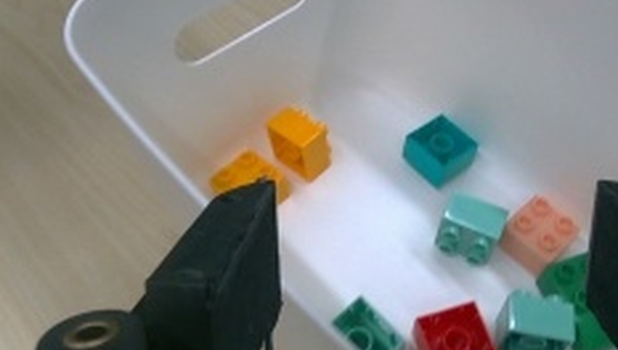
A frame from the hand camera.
The camera is separated from pixel x=163, y=287 by 3 inches.
Pixel x=78, y=266 is at a depth of 13 inches.
The camera sees pixel x=478, y=141 at a depth of 14 inches.
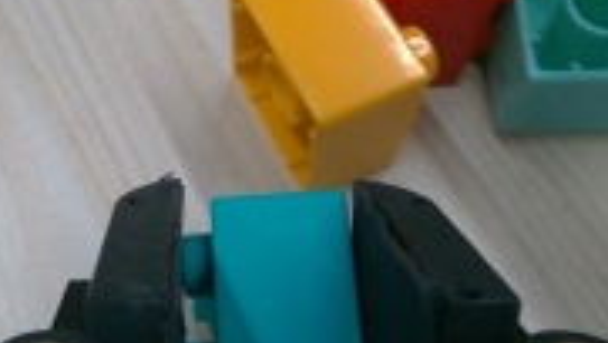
The camera is separated from pixel x=196, y=48 by 6 inches.
Pixel x=297, y=226 is at a depth of 4 inches.
The camera sees pixel x=253, y=68 at a depth of 6 inches.
